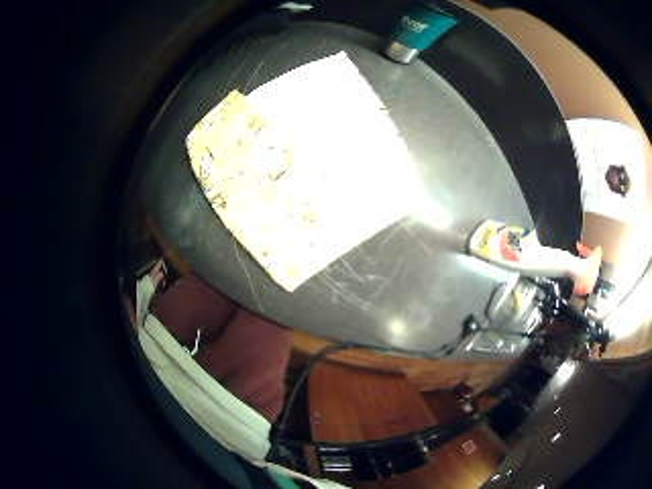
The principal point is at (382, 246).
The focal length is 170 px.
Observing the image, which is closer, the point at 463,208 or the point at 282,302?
the point at 282,302

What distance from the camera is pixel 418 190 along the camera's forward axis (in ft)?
1.020

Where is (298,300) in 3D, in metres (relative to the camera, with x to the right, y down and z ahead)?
(-0.152, 0.098, 0.269)

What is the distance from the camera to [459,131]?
0.321 metres

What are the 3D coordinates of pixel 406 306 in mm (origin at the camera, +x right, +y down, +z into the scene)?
(53, 131, 348)

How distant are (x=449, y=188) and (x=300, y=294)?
36.9 centimetres

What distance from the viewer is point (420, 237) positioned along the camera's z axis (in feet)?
1.083

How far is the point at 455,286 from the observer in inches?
15.32

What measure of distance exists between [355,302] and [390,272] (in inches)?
3.52

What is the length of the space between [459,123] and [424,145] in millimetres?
151

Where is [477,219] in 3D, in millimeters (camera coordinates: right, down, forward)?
(245, -71, 381)

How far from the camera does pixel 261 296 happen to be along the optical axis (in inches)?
9.58

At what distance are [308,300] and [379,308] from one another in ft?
0.466

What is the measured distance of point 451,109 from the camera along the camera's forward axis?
304 mm

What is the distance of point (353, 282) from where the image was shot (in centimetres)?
29.9

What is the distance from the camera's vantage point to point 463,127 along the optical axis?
32.3 cm

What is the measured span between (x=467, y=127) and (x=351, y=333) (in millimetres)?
574

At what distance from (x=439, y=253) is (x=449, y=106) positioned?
376 millimetres

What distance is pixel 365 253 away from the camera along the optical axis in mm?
298
